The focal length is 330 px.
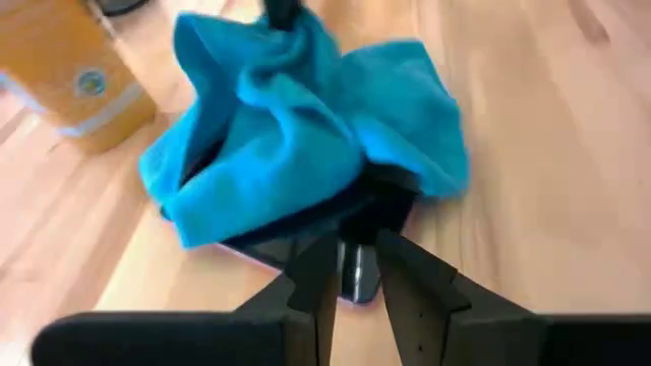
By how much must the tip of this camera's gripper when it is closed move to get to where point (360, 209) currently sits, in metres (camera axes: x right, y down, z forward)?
(0.009, -0.005, 0.084)

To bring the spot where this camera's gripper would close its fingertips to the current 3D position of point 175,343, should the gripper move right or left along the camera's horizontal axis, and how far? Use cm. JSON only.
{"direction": "left", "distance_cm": 2.7}

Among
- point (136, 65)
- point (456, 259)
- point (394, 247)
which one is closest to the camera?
point (394, 247)

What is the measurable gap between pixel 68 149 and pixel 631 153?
42.7cm

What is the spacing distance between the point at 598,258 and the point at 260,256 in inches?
6.76

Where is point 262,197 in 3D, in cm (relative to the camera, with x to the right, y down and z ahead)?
(-3.5, 0.6, 17.9)

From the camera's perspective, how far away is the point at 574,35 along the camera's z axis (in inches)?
10.40

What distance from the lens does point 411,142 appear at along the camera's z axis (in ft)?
0.619

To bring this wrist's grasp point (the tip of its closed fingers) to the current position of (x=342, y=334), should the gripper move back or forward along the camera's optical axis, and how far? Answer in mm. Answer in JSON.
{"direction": "forward", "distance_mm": 48}

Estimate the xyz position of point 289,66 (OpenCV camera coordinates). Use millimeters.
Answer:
(-22, -69, 189)

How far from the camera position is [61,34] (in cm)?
22.2

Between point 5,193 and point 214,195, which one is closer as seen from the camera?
point 214,195

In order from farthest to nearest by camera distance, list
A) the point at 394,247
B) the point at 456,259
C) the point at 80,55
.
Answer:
the point at 80,55
the point at 456,259
the point at 394,247

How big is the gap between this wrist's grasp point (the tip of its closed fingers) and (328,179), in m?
0.077

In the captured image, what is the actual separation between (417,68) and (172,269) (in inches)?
7.80

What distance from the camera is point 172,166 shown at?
0.658 ft

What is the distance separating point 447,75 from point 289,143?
0.160 m

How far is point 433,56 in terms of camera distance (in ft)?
0.922

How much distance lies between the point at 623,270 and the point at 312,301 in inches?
6.62

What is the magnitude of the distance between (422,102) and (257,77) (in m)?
0.096

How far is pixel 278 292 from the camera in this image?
0.064 metres

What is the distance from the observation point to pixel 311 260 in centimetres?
7.9

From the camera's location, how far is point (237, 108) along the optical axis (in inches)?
8.25

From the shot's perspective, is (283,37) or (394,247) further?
(283,37)

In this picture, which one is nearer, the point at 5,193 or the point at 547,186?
the point at 547,186

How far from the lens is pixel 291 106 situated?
17.1 centimetres

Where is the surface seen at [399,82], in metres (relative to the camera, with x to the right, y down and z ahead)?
(0.043, -0.063, 0.201)
